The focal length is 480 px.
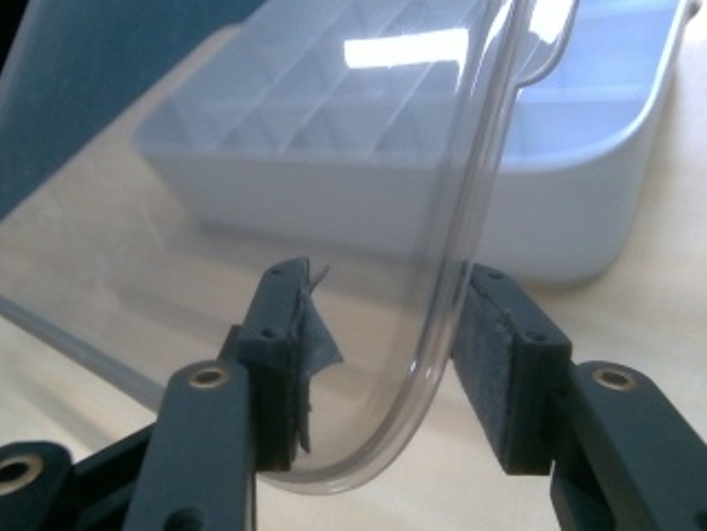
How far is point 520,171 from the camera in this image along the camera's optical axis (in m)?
0.180

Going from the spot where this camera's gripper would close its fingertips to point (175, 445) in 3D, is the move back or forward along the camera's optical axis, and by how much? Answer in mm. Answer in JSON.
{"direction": "back", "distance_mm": 56}

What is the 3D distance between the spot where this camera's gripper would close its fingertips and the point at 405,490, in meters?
0.123

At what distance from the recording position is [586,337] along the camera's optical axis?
21.6 cm

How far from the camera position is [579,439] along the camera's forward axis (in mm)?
65

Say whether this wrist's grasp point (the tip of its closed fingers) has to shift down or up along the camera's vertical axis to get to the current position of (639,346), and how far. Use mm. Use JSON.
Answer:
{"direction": "down", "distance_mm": 28}

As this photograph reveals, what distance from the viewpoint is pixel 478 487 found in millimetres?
191

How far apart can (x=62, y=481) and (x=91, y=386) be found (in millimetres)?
278

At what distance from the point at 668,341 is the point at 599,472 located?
17.7 centimetres

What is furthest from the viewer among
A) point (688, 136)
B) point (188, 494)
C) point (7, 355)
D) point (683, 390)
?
point (7, 355)

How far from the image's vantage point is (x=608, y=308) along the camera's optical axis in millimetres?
221

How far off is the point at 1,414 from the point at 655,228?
0.401 meters

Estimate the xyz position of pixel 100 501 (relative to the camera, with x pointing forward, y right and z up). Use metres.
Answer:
(0.059, -0.032, -0.030)

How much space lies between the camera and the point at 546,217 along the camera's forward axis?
19.7 centimetres

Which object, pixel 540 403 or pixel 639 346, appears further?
pixel 639 346

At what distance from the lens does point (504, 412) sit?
0.077 m

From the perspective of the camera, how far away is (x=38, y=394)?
304 mm

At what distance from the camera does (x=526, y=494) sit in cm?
18.4

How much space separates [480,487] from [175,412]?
16.3 cm

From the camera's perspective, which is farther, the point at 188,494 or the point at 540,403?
the point at 540,403

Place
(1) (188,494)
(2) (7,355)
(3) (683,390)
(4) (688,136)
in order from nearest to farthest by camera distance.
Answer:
(1) (188,494)
(3) (683,390)
(4) (688,136)
(2) (7,355)

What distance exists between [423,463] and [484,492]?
27mm

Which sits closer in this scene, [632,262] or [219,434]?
[219,434]

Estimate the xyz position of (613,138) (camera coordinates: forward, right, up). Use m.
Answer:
(0.170, 0.091, 0.045)

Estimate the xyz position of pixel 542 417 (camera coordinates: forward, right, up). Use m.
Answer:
(0.075, 0.029, -0.023)

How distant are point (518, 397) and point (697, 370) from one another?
16.3cm

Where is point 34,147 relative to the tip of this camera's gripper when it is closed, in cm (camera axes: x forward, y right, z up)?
(16.6, -19.6, 7.7)
